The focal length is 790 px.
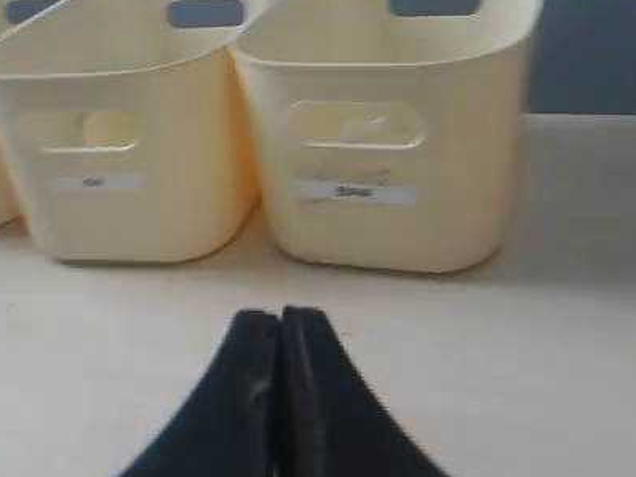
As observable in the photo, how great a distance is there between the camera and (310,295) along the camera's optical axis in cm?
48.4

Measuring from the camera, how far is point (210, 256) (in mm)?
534

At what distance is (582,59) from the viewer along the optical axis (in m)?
0.93

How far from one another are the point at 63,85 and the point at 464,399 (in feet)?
0.93

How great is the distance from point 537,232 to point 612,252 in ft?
0.15

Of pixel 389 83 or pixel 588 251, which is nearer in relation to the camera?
pixel 389 83

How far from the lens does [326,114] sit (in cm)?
65.8

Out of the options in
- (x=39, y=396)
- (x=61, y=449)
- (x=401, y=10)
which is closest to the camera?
(x=61, y=449)

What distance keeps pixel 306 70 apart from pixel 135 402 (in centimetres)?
19.8

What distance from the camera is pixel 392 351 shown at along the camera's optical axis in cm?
43.4

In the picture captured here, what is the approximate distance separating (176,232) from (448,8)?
0.57 meters

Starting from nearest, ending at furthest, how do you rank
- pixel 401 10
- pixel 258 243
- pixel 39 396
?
1. pixel 39 396
2. pixel 258 243
3. pixel 401 10

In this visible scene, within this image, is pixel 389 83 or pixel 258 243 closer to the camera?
pixel 389 83

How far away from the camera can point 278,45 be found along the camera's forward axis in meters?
0.54

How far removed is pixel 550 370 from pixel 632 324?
5.8 centimetres

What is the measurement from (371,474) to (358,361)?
0.36 metres

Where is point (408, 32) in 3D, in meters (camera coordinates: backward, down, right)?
(-0.638, -0.169, 0.075)

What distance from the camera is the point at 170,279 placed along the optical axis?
515mm

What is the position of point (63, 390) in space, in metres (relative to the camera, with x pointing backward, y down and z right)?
(-0.438, 0.082, -0.139)

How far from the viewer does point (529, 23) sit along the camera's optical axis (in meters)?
0.44

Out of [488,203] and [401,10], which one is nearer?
[488,203]

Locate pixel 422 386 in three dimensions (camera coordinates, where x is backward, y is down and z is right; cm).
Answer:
(-41.0, 7.4, 5.2)

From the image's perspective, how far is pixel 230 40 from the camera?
1.528ft
